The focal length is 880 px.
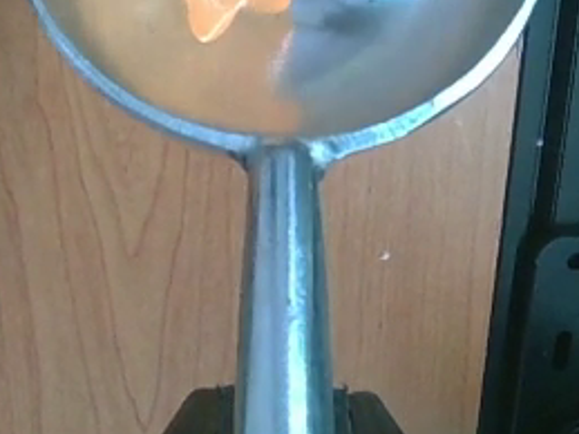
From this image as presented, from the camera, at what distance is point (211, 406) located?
0.288 feet

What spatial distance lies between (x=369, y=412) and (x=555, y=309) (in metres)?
0.25

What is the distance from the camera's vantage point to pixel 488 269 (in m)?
0.31

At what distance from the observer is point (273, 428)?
0.08 meters

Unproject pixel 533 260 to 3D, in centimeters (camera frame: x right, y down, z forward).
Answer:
(8.5, 1.5, 31.0)

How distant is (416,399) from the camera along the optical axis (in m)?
0.32

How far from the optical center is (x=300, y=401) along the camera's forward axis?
0.261ft

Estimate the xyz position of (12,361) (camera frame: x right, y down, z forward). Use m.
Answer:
(-0.091, 0.047, 0.292)

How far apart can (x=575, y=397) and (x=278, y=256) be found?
0.27 meters

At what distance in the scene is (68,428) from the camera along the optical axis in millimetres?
304

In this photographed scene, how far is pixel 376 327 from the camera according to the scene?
311 mm

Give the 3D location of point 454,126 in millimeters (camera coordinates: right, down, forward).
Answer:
(55, -30, 288)

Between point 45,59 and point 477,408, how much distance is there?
19.7 cm

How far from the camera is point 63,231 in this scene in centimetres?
27.9

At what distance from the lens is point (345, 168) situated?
28.8 cm
